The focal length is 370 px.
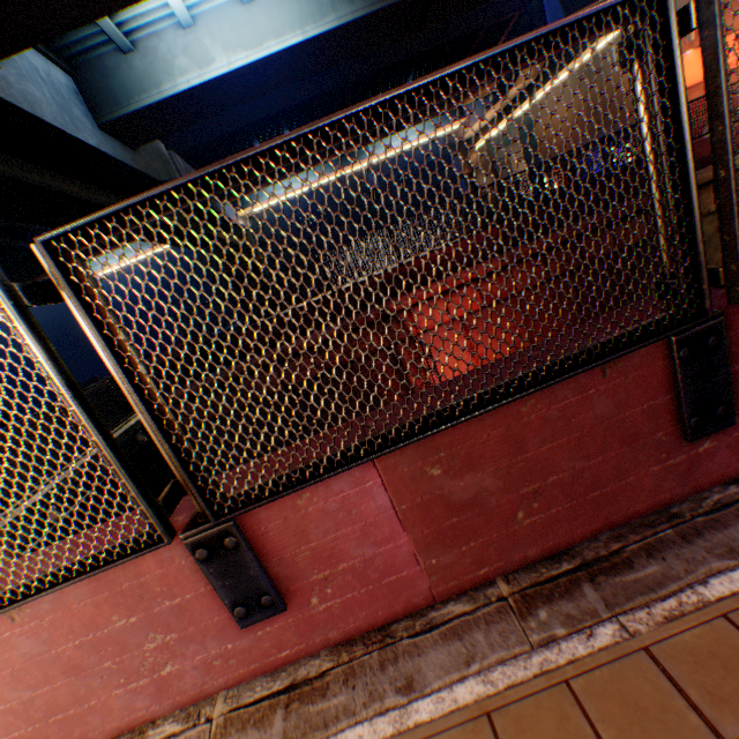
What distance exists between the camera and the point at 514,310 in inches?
56.2

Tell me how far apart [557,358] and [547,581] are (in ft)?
3.86

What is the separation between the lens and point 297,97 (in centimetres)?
1738

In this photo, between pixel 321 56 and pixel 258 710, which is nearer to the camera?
pixel 258 710

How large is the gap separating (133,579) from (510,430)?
1.93m

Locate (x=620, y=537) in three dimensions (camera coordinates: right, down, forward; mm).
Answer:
(1308, 875, 1925)

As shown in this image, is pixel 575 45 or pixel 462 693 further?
pixel 462 693

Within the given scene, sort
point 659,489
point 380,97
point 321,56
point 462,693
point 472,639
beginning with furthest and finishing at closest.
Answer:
1. point 321,56
2. point 659,489
3. point 472,639
4. point 462,693
5. point 380,97

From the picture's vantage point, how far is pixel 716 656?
140 cm

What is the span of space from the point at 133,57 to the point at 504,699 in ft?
48.8

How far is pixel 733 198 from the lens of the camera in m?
1.37

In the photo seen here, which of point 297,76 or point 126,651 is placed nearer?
point 126,651

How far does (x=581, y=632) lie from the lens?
165 cm

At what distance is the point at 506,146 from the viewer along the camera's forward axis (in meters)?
42.3

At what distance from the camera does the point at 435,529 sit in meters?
1.87

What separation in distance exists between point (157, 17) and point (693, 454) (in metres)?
14.3

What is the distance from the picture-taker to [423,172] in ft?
138

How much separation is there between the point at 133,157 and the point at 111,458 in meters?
14.5

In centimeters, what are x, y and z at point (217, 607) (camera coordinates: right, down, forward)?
(-76, 119, 185)

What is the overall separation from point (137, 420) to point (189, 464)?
12282mm

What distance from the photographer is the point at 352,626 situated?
6.47ft

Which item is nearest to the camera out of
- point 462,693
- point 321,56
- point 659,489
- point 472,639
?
point 462,693

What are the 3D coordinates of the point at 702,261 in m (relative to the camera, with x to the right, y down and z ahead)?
(1.28, -0.42, 1.42)
